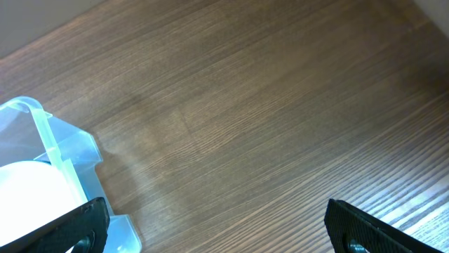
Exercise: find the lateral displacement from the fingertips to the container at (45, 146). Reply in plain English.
0.215 meters to the left or so.

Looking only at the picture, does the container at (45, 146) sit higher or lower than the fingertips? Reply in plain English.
In the picture, the container at (45, 146) appears higher than the fingertips.

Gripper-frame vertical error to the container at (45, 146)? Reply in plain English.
Move 0.065 meters down.

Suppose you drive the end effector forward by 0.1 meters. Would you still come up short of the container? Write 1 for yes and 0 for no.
1

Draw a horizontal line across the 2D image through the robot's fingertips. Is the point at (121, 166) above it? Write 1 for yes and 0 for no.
1.

